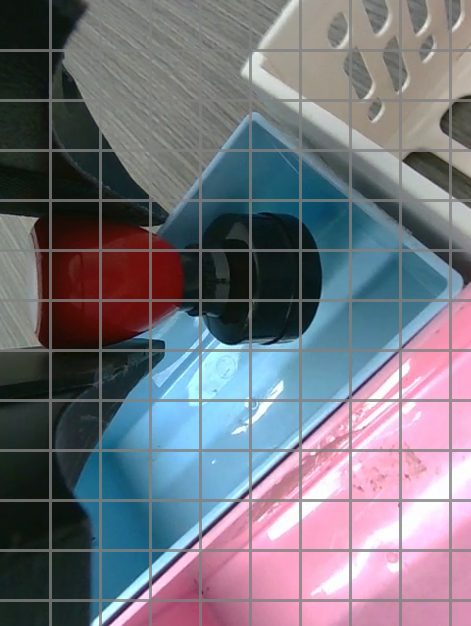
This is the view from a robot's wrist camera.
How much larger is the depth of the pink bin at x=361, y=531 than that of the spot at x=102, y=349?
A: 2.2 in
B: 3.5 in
A
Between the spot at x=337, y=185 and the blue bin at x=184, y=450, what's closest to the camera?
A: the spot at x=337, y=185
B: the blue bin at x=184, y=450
A
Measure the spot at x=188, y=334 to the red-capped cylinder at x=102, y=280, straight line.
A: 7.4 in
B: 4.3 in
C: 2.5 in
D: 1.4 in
B
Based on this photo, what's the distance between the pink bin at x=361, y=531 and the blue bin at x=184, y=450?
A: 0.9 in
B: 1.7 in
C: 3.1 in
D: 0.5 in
C
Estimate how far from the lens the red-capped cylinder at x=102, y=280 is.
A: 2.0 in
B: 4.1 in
B
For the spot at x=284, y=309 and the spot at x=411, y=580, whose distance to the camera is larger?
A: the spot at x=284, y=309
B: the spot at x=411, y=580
B
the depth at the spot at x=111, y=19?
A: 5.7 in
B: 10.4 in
B
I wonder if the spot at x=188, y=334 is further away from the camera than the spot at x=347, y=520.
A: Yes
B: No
A
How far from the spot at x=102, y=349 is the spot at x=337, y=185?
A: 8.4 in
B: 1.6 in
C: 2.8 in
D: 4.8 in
C
